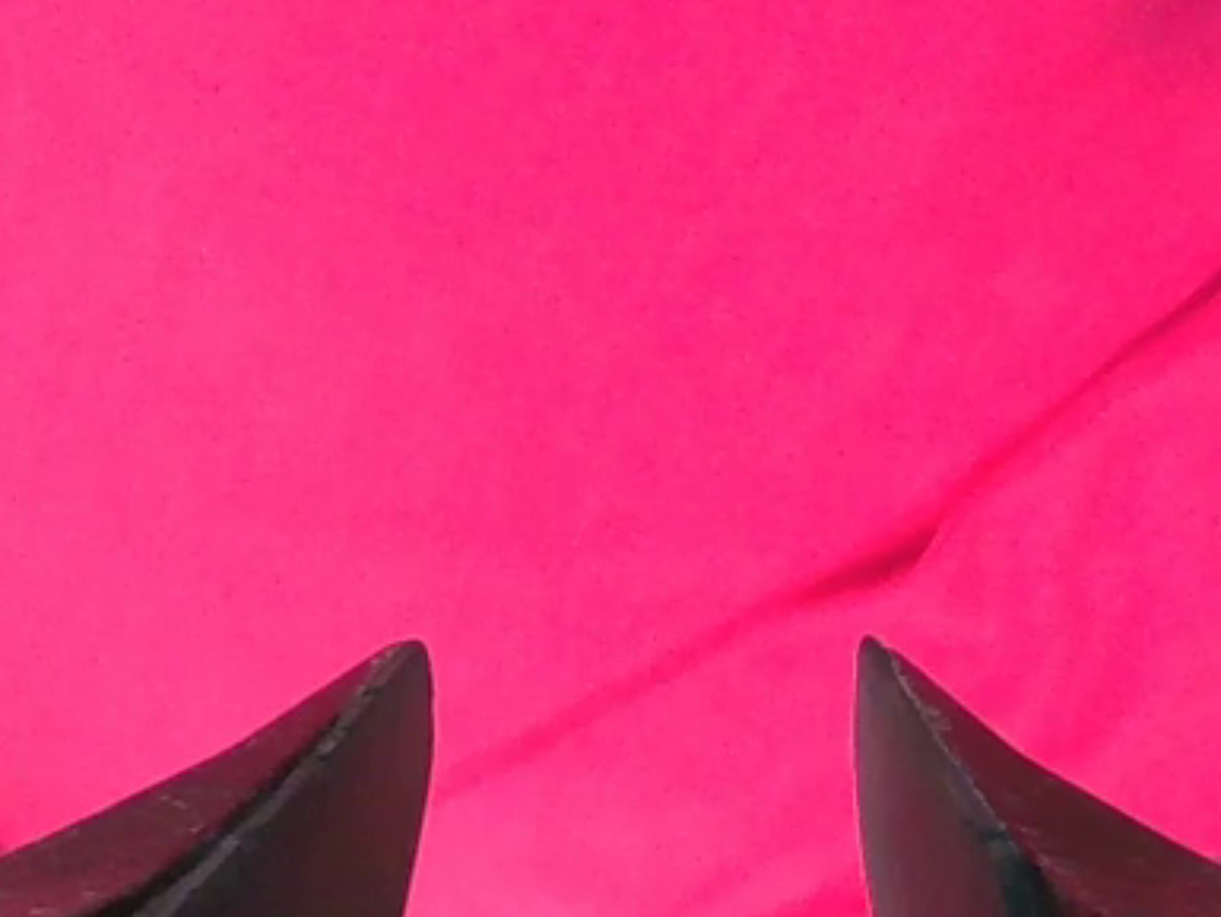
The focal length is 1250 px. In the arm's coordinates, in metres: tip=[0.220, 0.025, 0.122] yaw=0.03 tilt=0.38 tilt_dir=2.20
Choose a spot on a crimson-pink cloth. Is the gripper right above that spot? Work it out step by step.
Crimson-pink cloth: at (651, 233)
Where the gripper would land: (787, 313)
Gap right in the picture ≈ -0.027 m
Gap up in the picture ≈ 0.014 m
Picture right, in the arm's axes = (cos(yaw), sin(yaw)) = (cos(0.03), sin(0.03)) = (1.000, 0.030)
Picture up, in the arm's axes = (-sin(yaw), cos(yaw)) = (-0.030, 1.000)
Move = gap right × picture right + gap up × picture up = -0.027 × (1.000, 0.030) + 0.014 × (-0.030, 1.000) = (-0.027, 0.013) m
Target = tip + move = (0.220, 0.025) + (-0.027, 0.013) = (0.193, 0.038) m
Length of the move = √((-0.027)² + 0.013²) = 0.030 m
Lined up (within 0.02 m)? 0.030 ≥ 0.02, so no
